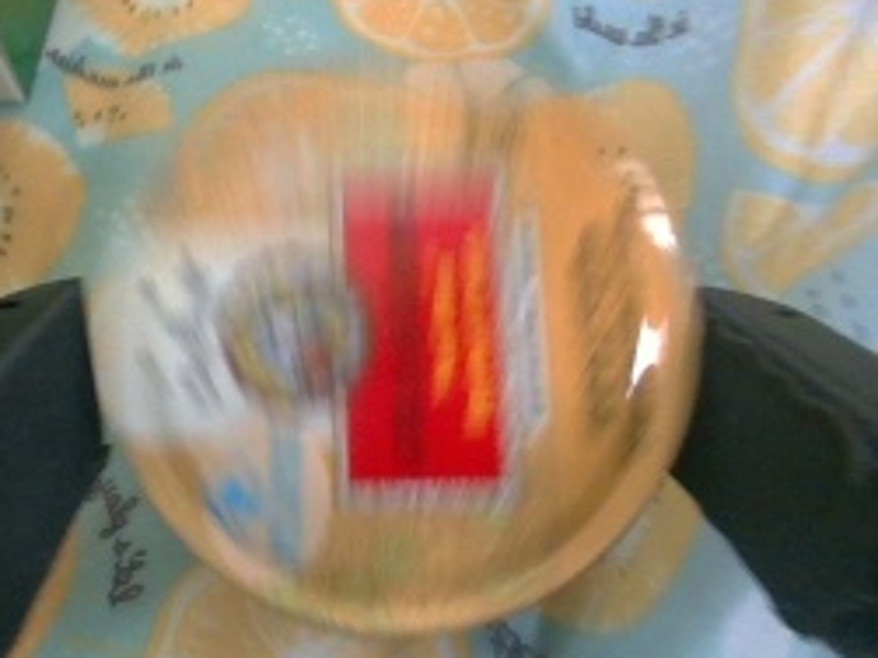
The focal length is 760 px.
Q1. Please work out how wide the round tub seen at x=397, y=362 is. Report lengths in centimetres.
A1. 6.1

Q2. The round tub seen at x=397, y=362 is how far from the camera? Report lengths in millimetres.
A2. 76

